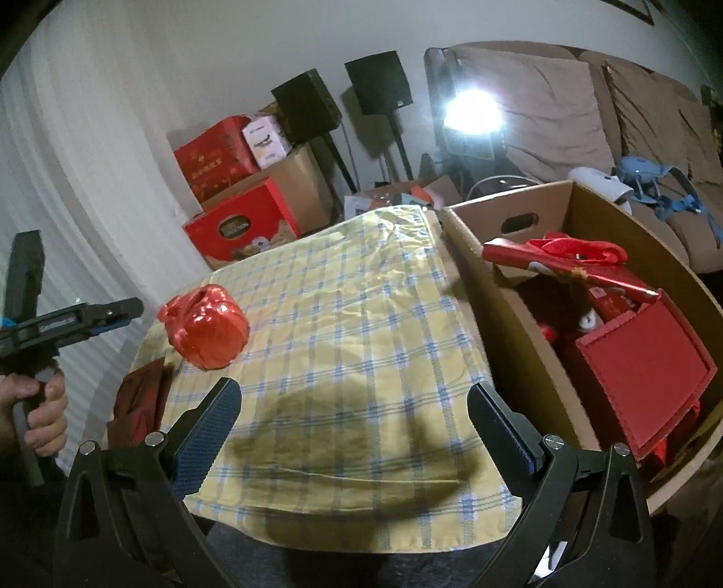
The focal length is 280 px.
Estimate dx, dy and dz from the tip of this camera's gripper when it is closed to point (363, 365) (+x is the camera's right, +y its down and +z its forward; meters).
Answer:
(0.007, 0.022, 0.118)

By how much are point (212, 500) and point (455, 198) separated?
84.8cm

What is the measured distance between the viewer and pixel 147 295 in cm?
53.5

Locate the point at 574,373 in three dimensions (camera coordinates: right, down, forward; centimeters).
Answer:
(14.9, 5.0, 14.0)

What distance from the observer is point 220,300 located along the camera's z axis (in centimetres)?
28.2

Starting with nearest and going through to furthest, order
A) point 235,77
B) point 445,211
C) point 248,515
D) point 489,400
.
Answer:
point 489,400 < point 248,515 < point 445,211 < point 235,77

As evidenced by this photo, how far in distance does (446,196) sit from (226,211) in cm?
65.1

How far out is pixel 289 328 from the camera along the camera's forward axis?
31.9 cm

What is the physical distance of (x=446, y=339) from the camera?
0.23m

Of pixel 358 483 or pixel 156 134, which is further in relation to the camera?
pixel 156 134

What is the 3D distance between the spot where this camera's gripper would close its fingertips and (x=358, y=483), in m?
0.10

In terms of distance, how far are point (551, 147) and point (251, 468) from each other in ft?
3.31

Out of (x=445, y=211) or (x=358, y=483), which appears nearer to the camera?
(x=358, y=483)

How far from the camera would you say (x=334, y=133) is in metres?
1.01

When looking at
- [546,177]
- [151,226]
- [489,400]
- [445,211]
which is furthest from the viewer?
[546,177]

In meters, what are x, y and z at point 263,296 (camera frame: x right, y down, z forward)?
(-0.132, -0.006, 0.389)

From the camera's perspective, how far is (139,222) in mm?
524

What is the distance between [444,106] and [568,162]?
1.656ft

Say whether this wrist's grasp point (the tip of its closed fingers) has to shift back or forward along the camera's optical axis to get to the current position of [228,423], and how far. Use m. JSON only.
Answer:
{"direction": "back", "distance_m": 0.040}

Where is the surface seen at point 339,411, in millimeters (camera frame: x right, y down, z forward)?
(-13, 94, 220)

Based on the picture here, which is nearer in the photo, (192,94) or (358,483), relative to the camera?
(358,483)

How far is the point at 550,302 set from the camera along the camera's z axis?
23.4 centimetres

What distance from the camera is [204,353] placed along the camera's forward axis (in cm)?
28.0

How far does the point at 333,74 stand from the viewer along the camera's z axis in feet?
2.73

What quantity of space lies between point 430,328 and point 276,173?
0.71 m

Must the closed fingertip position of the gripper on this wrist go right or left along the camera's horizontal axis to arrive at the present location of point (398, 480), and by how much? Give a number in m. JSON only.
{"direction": "right", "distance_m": 0.029}

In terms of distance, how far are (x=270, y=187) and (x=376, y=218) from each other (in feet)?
1.46
